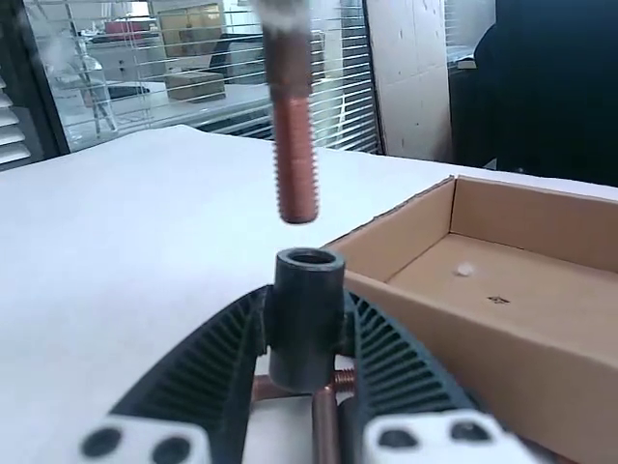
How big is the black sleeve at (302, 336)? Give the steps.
Actual size ~ 4.1 cm
Edges: (297, 391), (312, 248)
Size in the image = sqrt((312 - 297)**2 + (391 - 248)**2) = 144 px
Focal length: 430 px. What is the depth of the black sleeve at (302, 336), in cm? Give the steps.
Depth = focal length * actual size / size in the image = 430 * 4.1 / 144 = 12.2 cm
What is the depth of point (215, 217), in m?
0.377
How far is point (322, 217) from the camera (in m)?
0.365
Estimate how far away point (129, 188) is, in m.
0.465
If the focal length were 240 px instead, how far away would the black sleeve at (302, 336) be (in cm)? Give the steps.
Depth = focal length * actual size / size in the image = 240 * 4.1 / 144 = 6.8 cm
